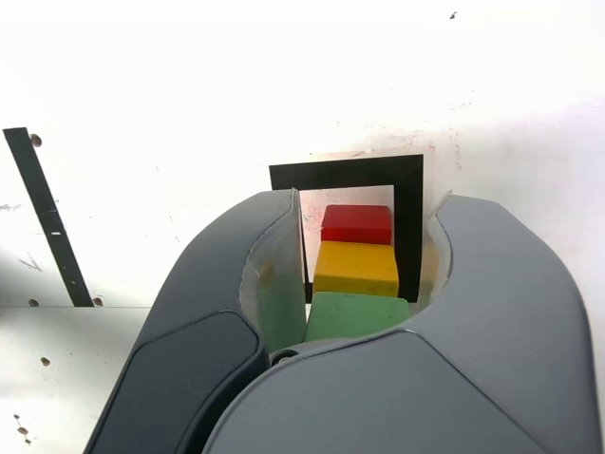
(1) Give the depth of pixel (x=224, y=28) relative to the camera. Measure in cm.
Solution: About 21.5cm from the camera.
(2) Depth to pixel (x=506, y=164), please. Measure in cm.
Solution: Its depth is about 22.2cm.
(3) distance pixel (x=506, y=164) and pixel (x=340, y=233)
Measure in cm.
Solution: Around 10.9cm.
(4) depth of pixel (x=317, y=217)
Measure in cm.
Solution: Pixel (x=317, y=217) sits about 25.2cm away.
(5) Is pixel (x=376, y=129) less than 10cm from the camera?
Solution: no
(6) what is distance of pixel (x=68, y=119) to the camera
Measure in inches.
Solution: About 9.9in.
